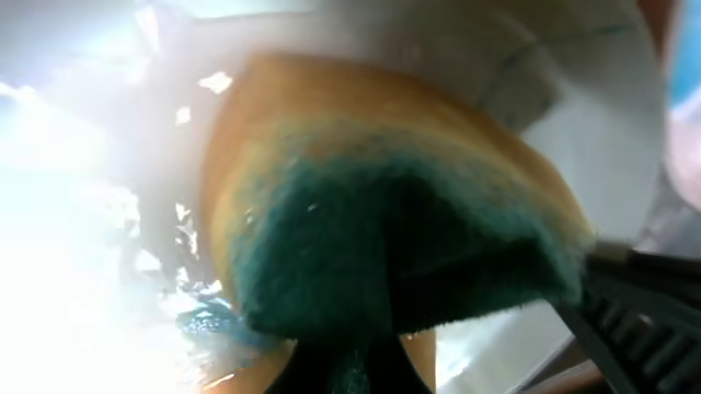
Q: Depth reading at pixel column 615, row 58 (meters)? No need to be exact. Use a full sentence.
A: The depth of pixel column 615, row 58 is 0.09 meters.
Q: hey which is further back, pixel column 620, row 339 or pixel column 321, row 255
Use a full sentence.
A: Of pixel column 620, row 339 and pixel column 321, row 255, the one farther from the camera is pixel column 620, row 339.
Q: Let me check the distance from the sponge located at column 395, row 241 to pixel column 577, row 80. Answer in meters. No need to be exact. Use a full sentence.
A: The sponge located at column 395, row 241 and pixel column 577, row 80 sit about 0.07 meters from each other.
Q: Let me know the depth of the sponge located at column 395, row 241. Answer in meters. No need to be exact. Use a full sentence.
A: From the viewpoint of this photo, the sponge located at column 395, row 241 is 0.08 meters away.
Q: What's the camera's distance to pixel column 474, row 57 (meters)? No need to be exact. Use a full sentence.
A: The camera's distance to pixel column 474, row 57 comes out to 0.09 meters.
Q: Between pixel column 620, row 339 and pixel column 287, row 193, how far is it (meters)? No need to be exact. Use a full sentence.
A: Pixel column 287, row 193 and pixel column 620, row 339 sit about 0.11 meters from each other.
